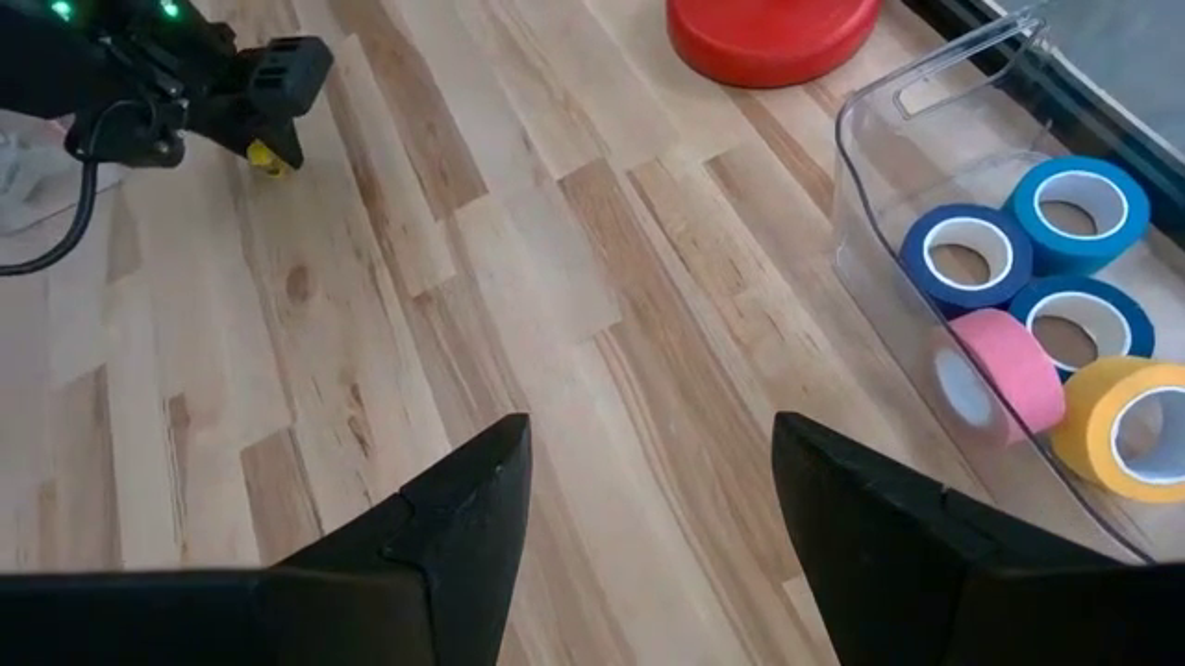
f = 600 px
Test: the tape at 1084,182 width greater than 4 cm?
Yes.
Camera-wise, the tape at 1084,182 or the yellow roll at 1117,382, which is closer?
The yellow roll.
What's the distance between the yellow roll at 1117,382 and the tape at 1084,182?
About 127 mm.
